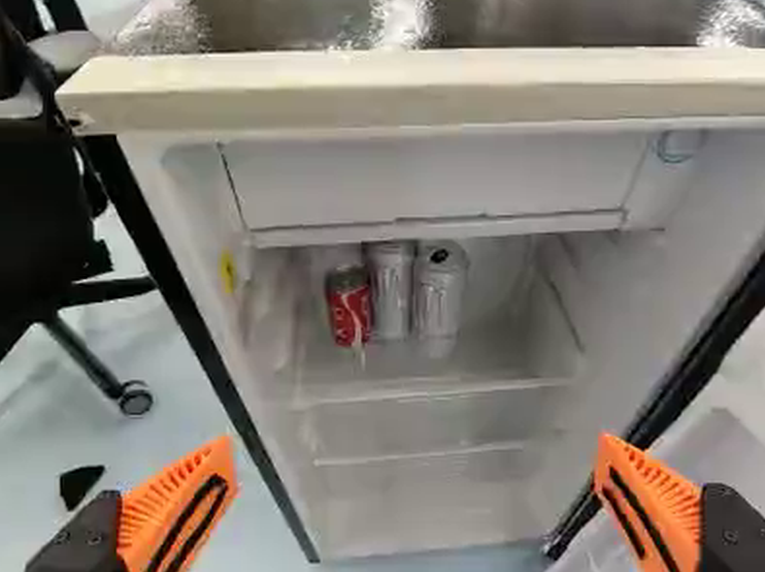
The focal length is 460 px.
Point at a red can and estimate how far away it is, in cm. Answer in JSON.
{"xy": [352, 307], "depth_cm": 57.9}
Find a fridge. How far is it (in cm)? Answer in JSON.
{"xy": [455, 92], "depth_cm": 23.6}
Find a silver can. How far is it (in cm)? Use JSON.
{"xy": [391, 291], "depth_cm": 57.5}
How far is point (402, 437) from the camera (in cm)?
74.1
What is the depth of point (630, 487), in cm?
15.3
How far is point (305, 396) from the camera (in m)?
0.590
